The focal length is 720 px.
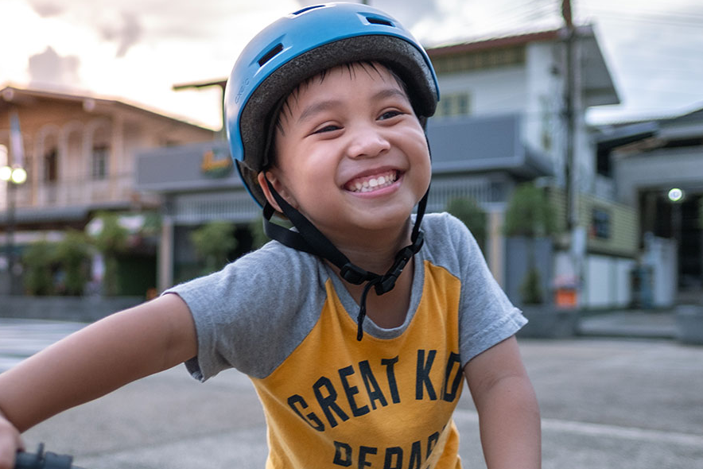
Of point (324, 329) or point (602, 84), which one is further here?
point (602, 84)

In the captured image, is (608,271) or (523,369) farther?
(608,271)

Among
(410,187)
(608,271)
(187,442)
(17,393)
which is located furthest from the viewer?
(608,271)

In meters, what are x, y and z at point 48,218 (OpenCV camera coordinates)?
(-12.05, -0.67, 27.44)

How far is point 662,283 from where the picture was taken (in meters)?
26.8

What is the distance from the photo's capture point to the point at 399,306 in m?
1.54

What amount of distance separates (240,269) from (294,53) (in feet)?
1.41

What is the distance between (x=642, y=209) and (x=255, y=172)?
29.0 m

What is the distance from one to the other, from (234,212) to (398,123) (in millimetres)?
22372

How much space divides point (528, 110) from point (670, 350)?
35.6 ft

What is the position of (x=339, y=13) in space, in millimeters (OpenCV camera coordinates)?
(-26, -443, 1461)

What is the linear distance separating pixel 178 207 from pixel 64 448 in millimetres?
20857

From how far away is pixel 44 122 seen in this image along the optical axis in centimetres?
2944

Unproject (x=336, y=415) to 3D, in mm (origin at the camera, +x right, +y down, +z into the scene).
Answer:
(-30, 353, 1391)

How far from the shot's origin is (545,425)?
5325mm

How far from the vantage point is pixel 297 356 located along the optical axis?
136cm

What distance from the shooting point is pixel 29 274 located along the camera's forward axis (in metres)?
22.2

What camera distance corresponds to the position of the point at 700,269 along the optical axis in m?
26.8

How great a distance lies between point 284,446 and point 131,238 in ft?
78.8

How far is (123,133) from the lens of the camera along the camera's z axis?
92.1 ft

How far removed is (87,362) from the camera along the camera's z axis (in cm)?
100

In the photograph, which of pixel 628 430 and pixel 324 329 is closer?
pixel 324 329

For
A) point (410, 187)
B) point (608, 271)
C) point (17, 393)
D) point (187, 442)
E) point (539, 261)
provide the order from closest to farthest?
point (17, 393)
point (410, 187)
point (187, 442)
point (539, 261)
point (608, 271)
